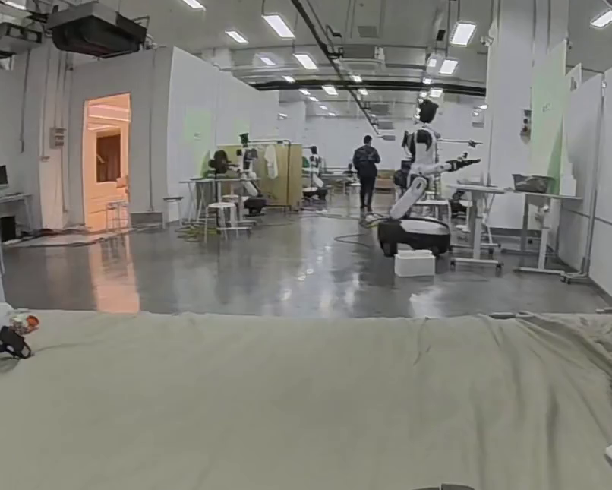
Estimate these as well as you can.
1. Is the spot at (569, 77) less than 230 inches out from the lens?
Yes
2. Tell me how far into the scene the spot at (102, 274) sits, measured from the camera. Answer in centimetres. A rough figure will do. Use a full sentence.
The spot at (102, 274) is at a depth of 420 centimetres.
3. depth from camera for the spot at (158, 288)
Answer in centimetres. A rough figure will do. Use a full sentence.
The spot at (158, 288) sits 359 centimetres from the camera.
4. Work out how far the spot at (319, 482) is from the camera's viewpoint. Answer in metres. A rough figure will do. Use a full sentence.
The spot at (319, 482) has a depth from the camera of 0.45 metres.
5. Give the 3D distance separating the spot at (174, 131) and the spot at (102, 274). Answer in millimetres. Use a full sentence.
The Euclidean distance from the spot at (174, 131) to the spot at (102, 274) measures 3417 millimetres.
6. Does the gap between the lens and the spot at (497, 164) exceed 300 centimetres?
Yes
